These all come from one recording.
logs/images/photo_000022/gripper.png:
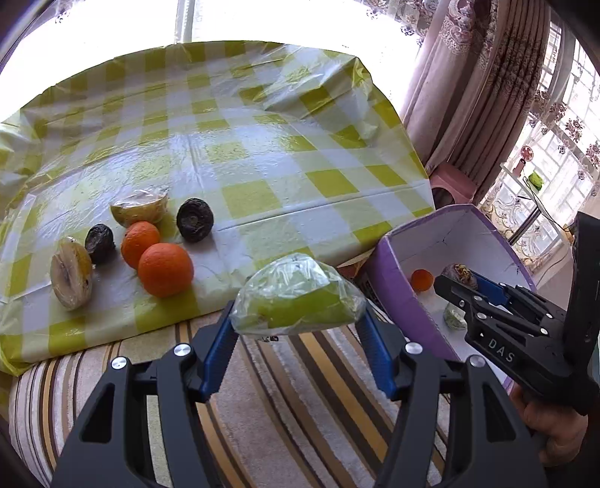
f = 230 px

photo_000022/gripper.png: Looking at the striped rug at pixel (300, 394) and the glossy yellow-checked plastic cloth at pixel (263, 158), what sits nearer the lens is the striped rug.
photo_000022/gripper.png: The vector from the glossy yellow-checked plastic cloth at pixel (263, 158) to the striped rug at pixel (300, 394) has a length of 11.4 in.
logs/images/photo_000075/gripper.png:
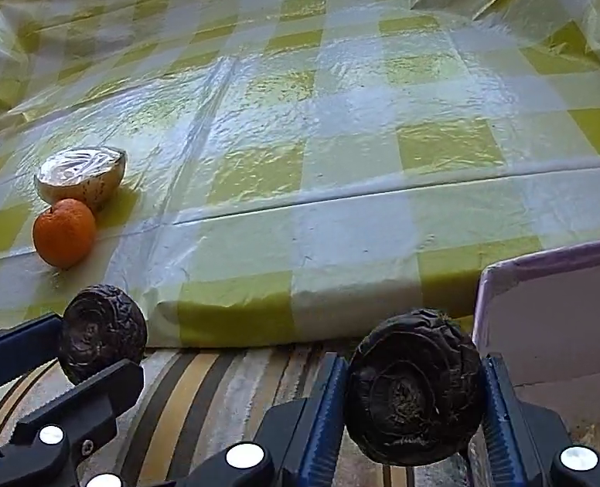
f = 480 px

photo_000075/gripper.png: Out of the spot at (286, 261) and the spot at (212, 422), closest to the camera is the spot at (212, 422).
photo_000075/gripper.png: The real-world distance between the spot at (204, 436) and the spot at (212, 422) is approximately 0.3 in.
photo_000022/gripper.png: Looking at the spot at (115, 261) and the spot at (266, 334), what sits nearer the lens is the spot at (266, 334).
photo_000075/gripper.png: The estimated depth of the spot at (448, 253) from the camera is 8.0 in.
